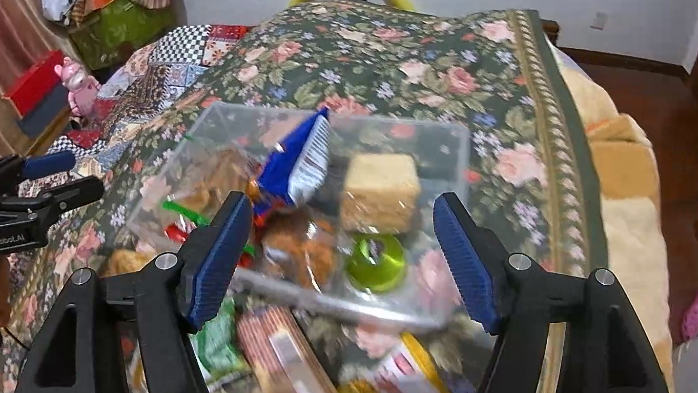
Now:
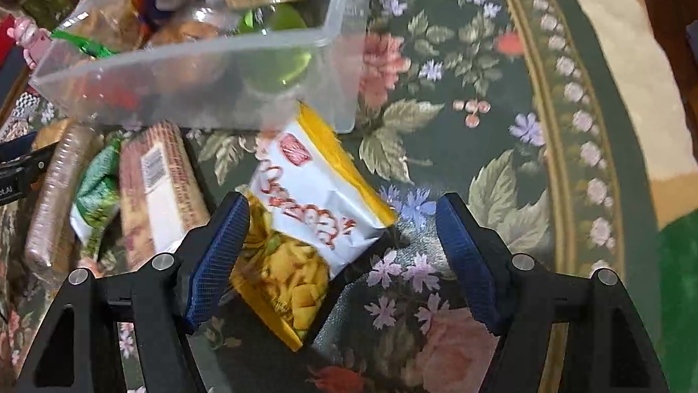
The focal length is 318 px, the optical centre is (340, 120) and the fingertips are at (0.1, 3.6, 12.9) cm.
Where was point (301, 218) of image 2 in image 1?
out of view
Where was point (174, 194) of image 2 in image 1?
[315, 378]
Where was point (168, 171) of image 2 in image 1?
[303, 360]
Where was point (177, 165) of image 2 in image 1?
[307, 353]
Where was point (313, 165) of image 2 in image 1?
[417, 378]
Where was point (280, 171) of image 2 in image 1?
[393, 376]
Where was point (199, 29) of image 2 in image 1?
[320, 246]
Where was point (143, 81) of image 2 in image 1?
[265, 282]
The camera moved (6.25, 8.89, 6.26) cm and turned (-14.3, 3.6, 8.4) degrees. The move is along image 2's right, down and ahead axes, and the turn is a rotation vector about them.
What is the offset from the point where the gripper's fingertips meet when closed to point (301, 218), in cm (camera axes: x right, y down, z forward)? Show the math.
Same point in image 1: out of view, so can't triangulate
Depth ≈ 10.2 cm
Right of the camera ≈ -1.3 cm
Down from the camera ≈ 3.3 cm
Offset = (right, down, depth) - fingertips = (-1.3, 3.3, 10.2) - (0.1, 3.6, 12.9) = (-1.4, -0.3, -2.7) cm
Between the fingers? maybe
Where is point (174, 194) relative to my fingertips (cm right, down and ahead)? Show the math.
Same point in image 1: (315, 378)
Lens distortion: too large to triangulate
Depth ≈ 11.6 cm
Right of the camera ≈ -6.9 cm
Down from the camera ≈ 3.0 cm
Offset = (right, down, depth) - fingertips = (-6.9, 3.0, 11.6) - (0.1, 3.6, 12.9) = (-7.0, -0.6, -1.3) cm
Between the fingers? no
